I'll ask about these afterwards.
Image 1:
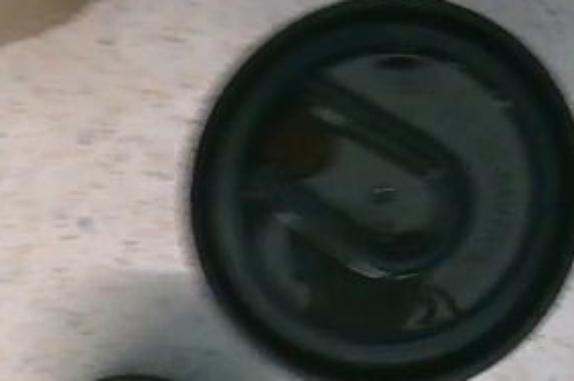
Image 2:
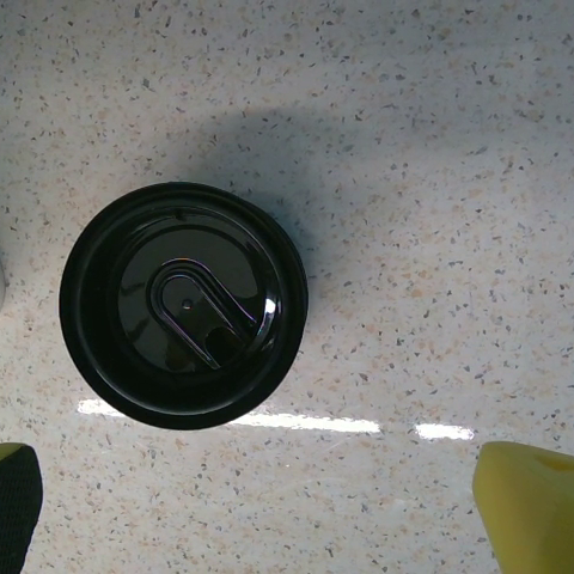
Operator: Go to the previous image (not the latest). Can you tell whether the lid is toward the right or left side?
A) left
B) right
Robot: B) right
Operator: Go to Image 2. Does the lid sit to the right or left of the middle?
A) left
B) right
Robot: A) left
